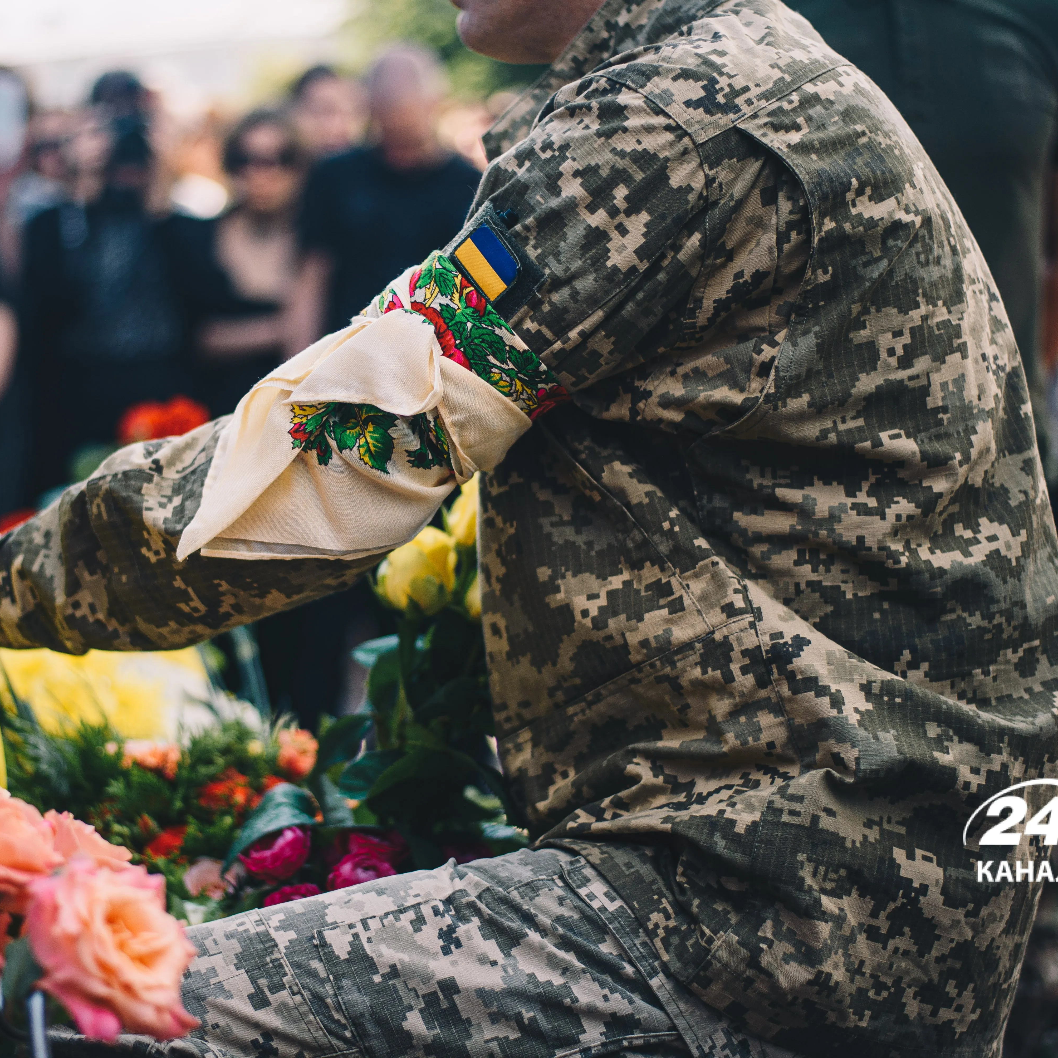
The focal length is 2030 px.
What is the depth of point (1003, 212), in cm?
249.5
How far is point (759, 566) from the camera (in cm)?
171.8
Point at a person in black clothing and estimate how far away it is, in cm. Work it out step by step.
Position in the image: (98, 303)
Endpoints: (66, 483), (120, 116)
Span in the image = √((120 - 66)² + (483 - 116)²) = 371 px
Actual span ≈ 76.5 cm
Depth = focal length × actual span / span in the image = 2030 × 76.5 / 371 = 418.6 cm
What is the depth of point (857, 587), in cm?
171.5
